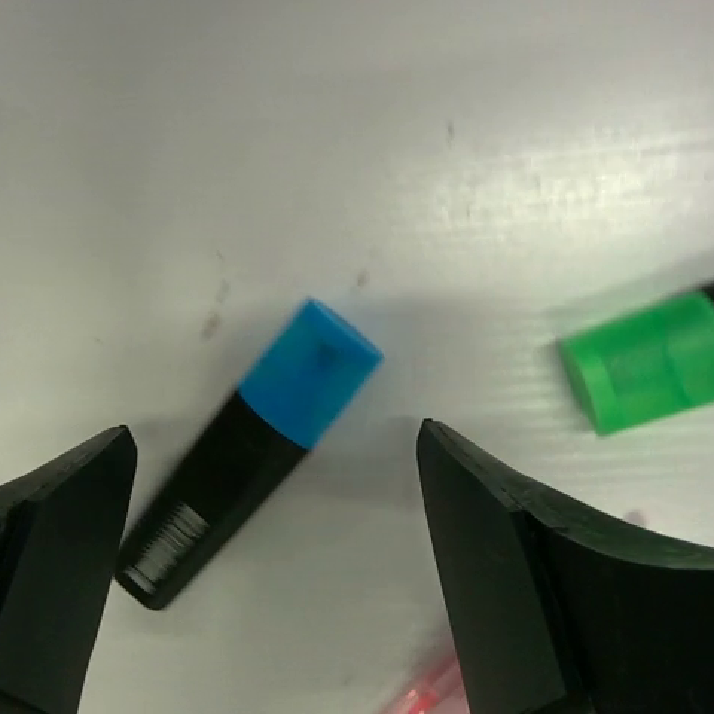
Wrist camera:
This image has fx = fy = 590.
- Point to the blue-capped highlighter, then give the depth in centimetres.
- (249, 454), 16.1 cm
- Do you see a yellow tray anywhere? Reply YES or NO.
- NO
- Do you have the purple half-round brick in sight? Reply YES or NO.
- NO
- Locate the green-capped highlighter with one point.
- (658, 362)
